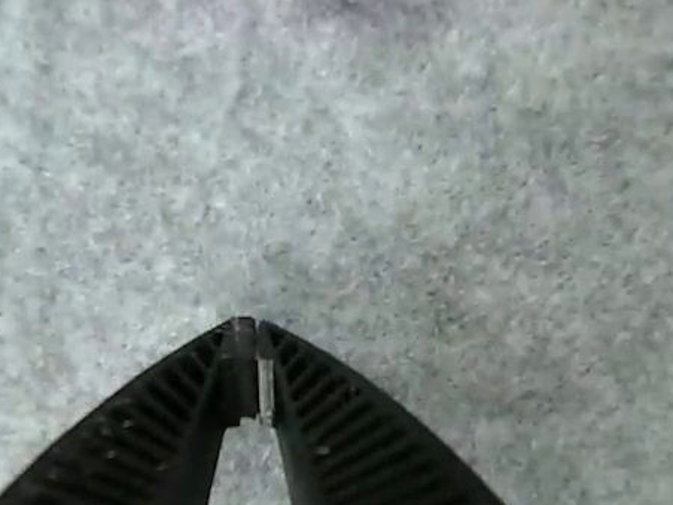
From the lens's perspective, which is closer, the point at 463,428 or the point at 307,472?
the point at 307,472

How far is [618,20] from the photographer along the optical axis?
11.6cm

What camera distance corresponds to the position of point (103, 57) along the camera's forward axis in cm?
11.1

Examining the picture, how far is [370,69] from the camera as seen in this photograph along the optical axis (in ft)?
0.377

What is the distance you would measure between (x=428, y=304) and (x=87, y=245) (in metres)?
0.062

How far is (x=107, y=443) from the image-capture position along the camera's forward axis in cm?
9.2

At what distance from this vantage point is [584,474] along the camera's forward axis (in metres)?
0.134

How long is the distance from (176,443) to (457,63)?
0.076 metres

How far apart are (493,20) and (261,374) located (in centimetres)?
7.1

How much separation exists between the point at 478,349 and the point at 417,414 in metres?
0.017

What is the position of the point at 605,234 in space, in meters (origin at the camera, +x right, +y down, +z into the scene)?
(0.047, -0.003, 0.125)

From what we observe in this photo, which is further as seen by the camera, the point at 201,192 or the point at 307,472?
the point at 201,192

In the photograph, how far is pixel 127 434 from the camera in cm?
9.4

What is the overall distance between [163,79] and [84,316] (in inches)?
1.77

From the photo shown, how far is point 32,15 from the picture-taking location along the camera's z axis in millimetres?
109

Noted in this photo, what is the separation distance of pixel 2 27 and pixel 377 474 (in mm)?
92

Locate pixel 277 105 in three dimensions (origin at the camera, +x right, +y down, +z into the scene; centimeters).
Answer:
(-1.0, -2.5, 11.5)

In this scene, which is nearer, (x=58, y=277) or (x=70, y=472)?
(x=70, y=472)

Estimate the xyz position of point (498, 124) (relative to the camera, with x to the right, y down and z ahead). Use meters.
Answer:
(0.028, -0.022, 0.119)

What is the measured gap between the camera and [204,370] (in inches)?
4.28

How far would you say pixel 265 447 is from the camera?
0.128 meters
